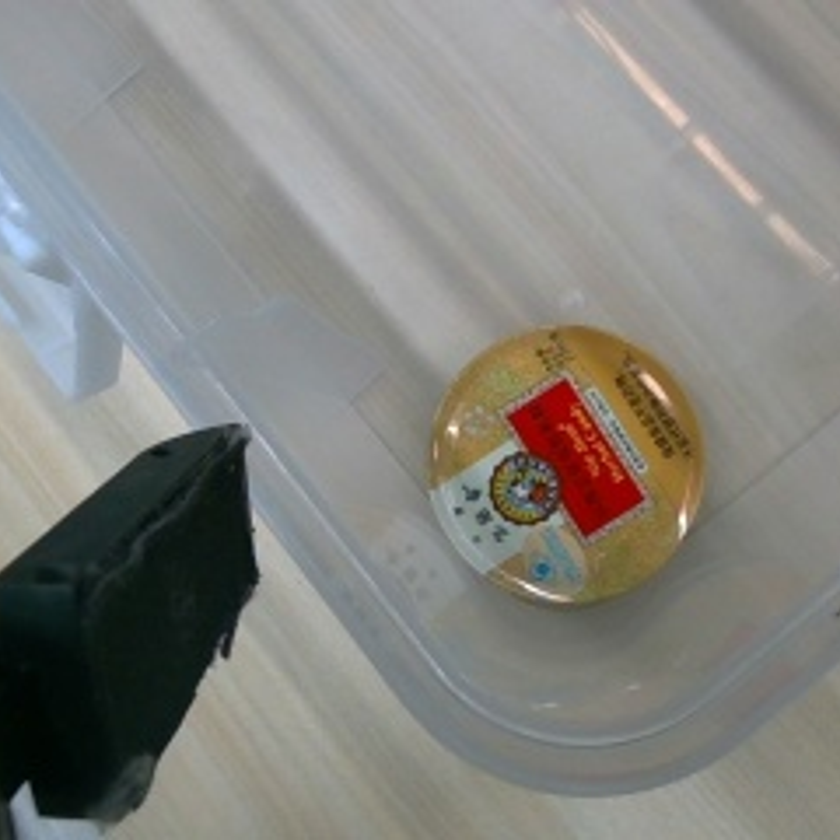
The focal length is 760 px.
Compared to 0.14 m, is the round herbal candy tin wider? -> no
In this picture, how far from the camera is the round herbal candy tin? -> 0.185 m
